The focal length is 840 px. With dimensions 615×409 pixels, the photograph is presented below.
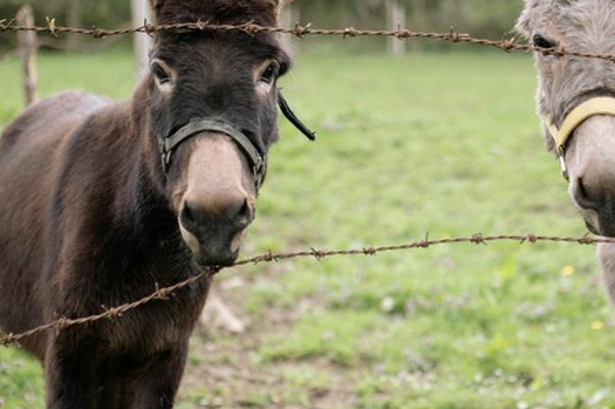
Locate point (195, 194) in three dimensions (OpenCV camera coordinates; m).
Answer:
(-0.31, -0.03, 2.38)

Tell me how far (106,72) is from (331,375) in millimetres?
16465

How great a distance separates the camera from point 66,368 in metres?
3.07

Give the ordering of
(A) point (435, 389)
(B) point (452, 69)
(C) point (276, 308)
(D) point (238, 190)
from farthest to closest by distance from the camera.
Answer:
1. (B) point (452, 69)
2. (C) point (276, 308)
3. (A) point (435, 389)
4. (D) point (238, 190)

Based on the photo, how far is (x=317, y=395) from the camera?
18.5 feet

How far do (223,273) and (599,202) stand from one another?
5.74 m

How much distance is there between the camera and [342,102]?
15.9 m

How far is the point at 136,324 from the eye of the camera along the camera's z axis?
122 inches

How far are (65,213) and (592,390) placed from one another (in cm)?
359

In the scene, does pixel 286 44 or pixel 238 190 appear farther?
pixel 286 44

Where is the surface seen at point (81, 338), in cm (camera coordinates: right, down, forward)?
(-79, 47, 303)

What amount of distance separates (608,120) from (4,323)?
280 centimetres

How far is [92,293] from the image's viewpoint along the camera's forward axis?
304 centimetres

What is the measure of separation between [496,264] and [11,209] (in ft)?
15.9

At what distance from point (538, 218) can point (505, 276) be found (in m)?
1.68

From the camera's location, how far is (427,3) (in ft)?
112

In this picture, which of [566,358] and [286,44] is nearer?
[286,44]

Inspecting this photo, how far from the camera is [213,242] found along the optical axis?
2432mm

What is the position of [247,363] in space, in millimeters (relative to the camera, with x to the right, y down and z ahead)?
(-427, 1150, 6161)

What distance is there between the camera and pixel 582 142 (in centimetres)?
239

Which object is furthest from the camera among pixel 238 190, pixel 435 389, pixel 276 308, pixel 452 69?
pixel 452 69

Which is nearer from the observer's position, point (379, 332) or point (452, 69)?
point (379, 332)

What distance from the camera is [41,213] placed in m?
3.58
